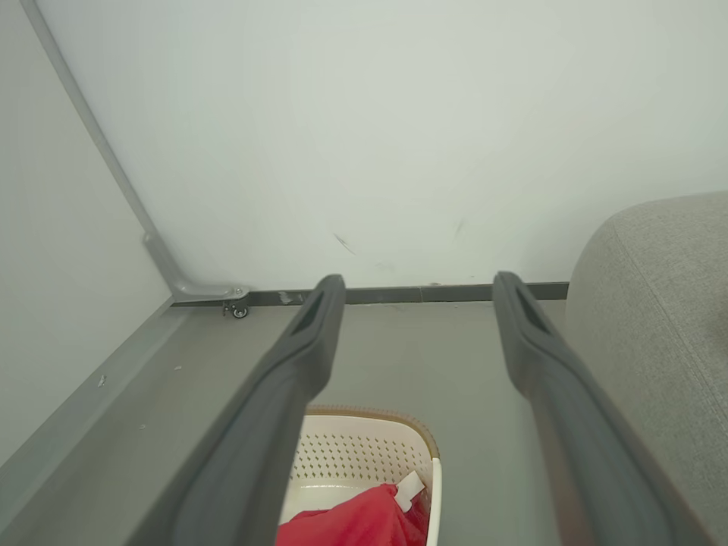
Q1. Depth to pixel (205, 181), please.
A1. Its depth is about 921 mm.

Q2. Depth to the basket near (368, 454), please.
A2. Its depth is about 557 mm.

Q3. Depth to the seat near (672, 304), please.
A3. Its depth is about 307 mm.

